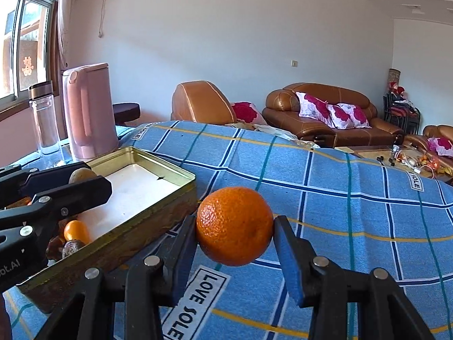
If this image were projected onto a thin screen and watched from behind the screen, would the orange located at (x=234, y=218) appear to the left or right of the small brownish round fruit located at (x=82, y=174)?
left

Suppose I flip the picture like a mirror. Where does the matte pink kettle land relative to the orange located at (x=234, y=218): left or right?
right

